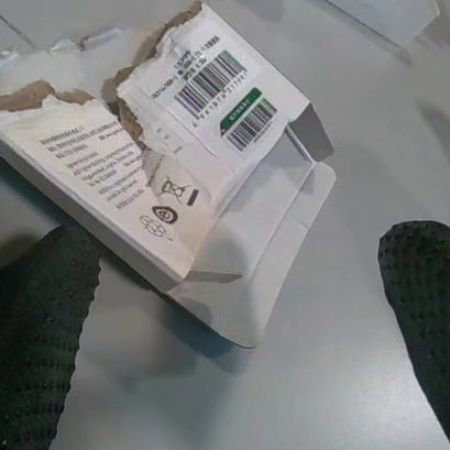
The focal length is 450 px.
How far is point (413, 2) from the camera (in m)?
0.311
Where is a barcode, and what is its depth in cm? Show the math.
Location: (220, 73)
Endpoints: (199, 71), (219, 93)
Span in the image = √((219 - 199)² + (93 - 71)²) = 30 px
Actual span ≈ 1.1 cm
Distance = focal length · actual span / span in the image = 450 · 1.1 / 30 = 16.5 cm
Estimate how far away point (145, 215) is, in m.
0.123
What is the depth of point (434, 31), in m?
0.370
